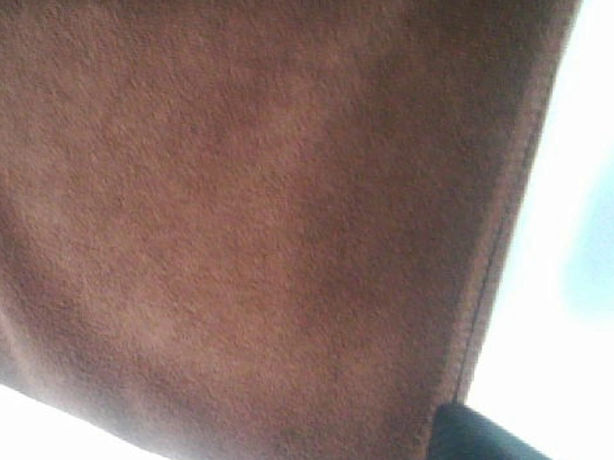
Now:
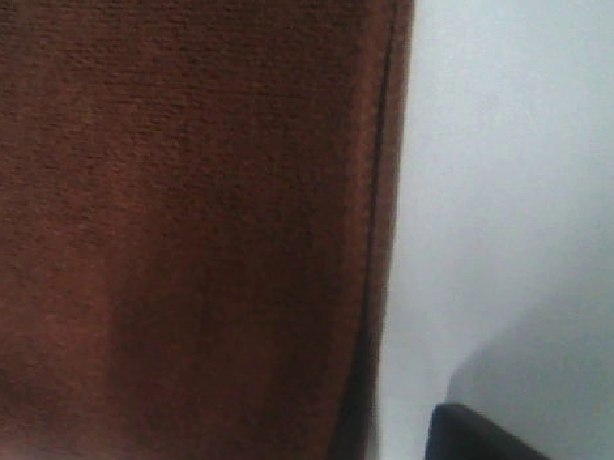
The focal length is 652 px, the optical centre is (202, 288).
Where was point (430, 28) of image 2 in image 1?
[524, 205]
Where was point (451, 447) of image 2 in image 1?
on the gripper
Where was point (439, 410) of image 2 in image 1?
on the gripper
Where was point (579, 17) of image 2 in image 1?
out of view
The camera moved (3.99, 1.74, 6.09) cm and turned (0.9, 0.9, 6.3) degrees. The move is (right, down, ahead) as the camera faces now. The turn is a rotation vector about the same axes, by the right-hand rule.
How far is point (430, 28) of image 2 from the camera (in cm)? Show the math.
Match in image 1: (524, 205)
Lens distortion: small
With the camera's turn undone = (524, 205) rotated by (-0.9, -0.9, -6.3) degrees = (500, 182)
Shift in y = 182 - 28 = 154 px
Pixels from centre = 182 - 288 = -106 px
Depth = (focal length · move down - pixels from centre · move ahead) / shift = (652 · 1.74 - (-106) · 6.09) / 154 = (1134.48 - (-645.54)) / 154 = 1780.02 / 154 = 11.6 cm
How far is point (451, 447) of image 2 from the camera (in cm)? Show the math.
Match in image 1: it moves with the camera, so can't triangulate
Depth by eye ≈ 10.8 cm
